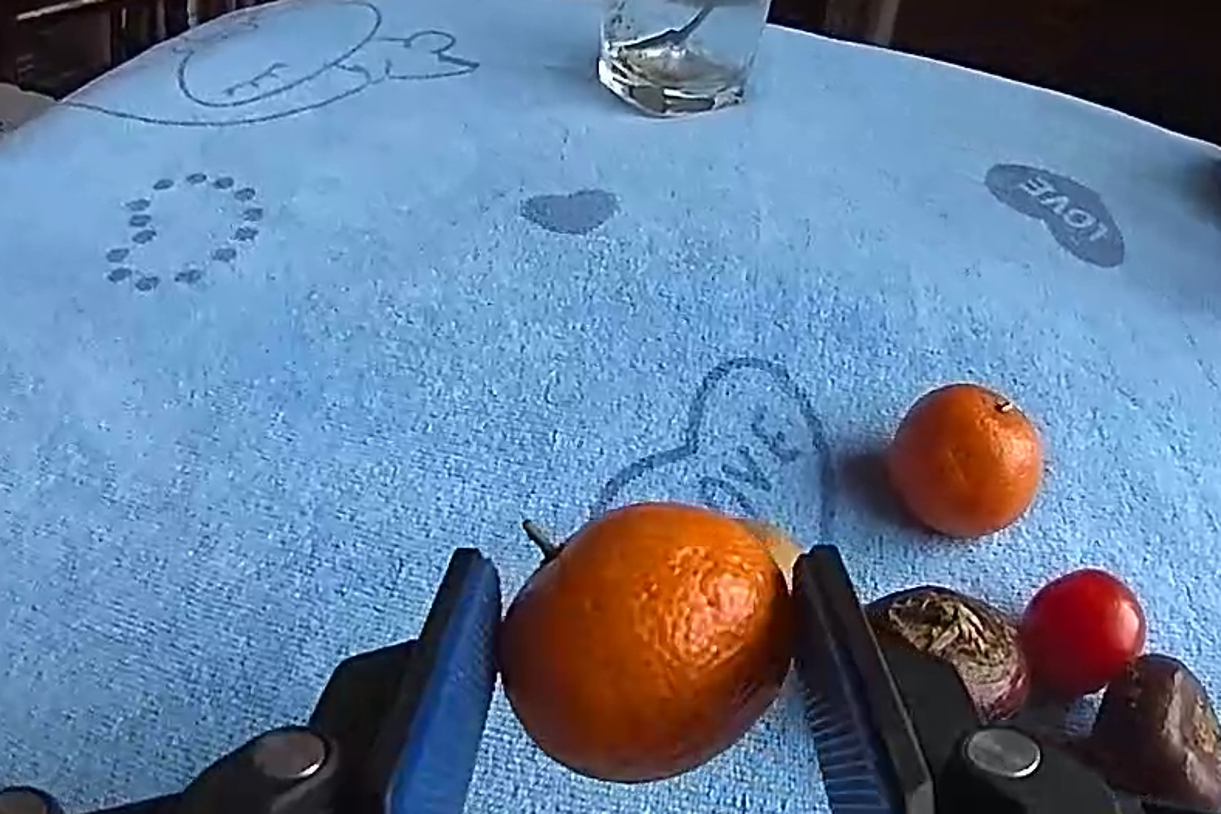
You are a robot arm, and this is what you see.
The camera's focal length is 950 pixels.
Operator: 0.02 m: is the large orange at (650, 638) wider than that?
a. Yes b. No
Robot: a. Yes
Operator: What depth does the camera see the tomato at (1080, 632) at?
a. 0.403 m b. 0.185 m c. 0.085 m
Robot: b. 0.185 m
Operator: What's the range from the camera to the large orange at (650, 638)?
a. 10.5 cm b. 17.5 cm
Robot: a. 10.5 cm
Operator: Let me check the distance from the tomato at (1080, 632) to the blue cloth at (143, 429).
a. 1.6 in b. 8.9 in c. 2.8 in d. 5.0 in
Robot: b. 8.9 in
